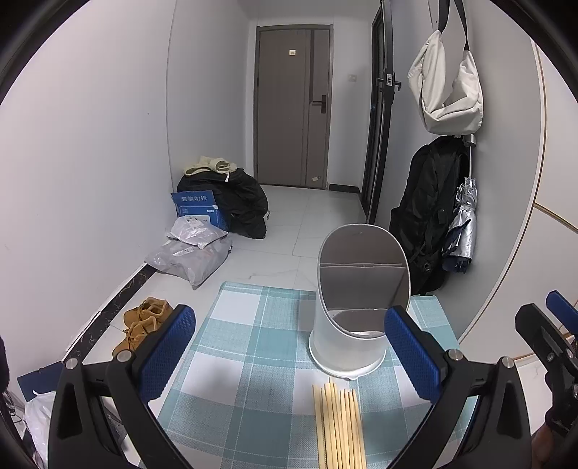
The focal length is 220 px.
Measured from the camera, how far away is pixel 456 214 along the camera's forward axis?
39.5 cm

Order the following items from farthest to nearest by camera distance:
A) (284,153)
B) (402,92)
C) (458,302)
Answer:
(284,153) > (402,92) > (458,302)

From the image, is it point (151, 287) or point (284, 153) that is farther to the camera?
point (284, 153)

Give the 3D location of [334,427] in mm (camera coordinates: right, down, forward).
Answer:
(54, 214, 193)

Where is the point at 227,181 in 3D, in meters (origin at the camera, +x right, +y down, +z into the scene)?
(-0.353, -0.374, 1.214)

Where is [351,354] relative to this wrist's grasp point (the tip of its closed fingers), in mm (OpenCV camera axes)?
(71, 88, 94)

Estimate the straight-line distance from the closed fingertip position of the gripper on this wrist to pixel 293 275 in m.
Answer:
1.00

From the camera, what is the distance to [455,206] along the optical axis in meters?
0.41

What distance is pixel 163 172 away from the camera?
1.07 metres

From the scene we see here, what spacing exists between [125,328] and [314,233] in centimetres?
128.3

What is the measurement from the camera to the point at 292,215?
1794 millimetres

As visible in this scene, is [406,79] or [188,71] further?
[188,71]

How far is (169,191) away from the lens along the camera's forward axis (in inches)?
45.70

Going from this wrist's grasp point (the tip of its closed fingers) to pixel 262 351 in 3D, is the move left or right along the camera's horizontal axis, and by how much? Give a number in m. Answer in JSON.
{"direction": "left", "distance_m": 0.037}

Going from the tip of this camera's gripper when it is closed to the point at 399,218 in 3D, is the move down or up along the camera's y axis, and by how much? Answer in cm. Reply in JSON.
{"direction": "up", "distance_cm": 10.5}

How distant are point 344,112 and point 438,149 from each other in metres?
1.99

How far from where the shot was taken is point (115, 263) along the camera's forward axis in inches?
31.24

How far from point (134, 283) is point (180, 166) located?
767 mm

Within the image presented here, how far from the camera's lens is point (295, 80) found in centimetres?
189.9

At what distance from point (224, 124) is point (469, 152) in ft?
6.16

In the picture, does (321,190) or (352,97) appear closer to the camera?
(352,97)

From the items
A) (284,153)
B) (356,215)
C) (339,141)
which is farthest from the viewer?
(284,153)

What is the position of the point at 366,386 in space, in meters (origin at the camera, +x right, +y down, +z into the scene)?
(0.104, 0.189, 0.242)

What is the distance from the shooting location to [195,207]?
1220mm

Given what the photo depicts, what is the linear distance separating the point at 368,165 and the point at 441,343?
2.03 metres

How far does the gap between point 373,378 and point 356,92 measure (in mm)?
2471

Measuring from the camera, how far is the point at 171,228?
1.22 meters
